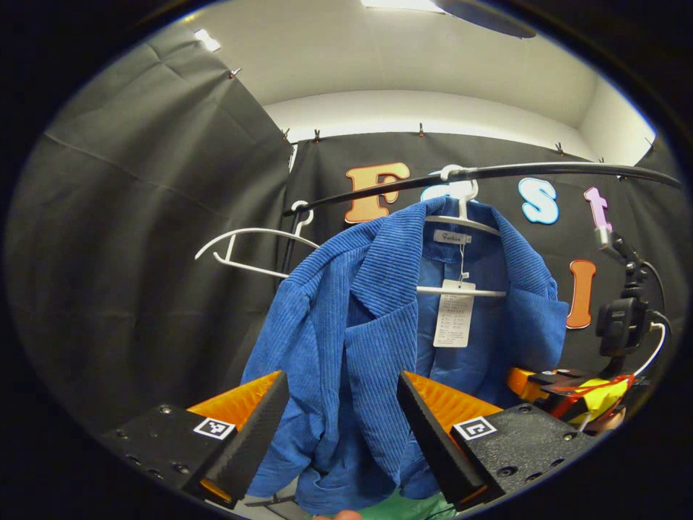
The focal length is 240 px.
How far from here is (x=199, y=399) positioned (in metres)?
0.482

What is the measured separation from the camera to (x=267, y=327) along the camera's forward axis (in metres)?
0.208

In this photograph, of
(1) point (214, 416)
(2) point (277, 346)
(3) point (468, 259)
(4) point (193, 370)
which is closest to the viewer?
(1) point (214, 416)

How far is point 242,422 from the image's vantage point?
0.070 meters

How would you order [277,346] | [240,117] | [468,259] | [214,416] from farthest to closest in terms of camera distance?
[240,117]
[468,259]
[277,346]
[214,416]

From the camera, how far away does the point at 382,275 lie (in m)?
0.214

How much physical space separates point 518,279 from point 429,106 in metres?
2.060

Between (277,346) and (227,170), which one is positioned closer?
(277,346)

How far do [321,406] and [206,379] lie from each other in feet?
2.013

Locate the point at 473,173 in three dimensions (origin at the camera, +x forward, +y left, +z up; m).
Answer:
(0.254, -0.168, 0.130)

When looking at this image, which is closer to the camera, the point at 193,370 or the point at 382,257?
the point at 382,257

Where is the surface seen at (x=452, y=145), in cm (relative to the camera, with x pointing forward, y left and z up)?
(84.7, -47.7, 59.0)

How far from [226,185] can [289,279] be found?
2.120 ft

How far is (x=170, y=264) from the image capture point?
48.0cm

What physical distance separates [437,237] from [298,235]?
0.998 ft

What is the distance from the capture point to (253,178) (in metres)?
0.809

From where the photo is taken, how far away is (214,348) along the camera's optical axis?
60.5cm

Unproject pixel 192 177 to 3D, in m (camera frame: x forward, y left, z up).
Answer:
(0.525, 0.450, 0.276)

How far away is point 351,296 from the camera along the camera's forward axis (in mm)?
225

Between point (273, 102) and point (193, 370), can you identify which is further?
point (273, 102)

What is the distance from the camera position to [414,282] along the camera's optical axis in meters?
0.193

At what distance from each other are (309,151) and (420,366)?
117.4 centimetres

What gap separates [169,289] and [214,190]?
1.242 ft
